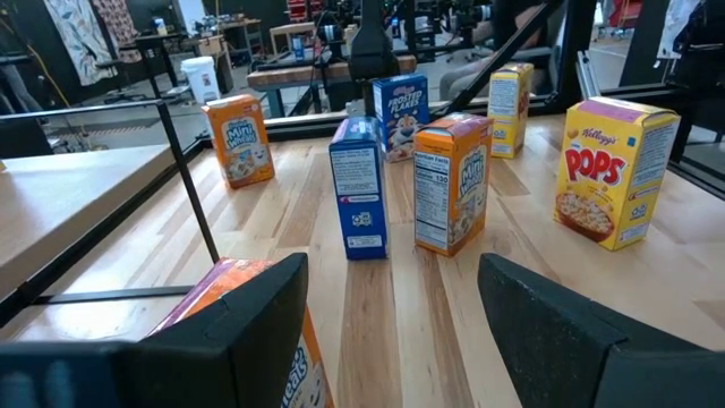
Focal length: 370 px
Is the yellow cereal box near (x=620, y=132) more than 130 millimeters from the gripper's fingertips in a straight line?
yes
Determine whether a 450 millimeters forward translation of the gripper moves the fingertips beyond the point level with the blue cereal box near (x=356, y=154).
yes
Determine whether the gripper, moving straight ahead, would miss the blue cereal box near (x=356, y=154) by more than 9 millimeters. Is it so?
yes
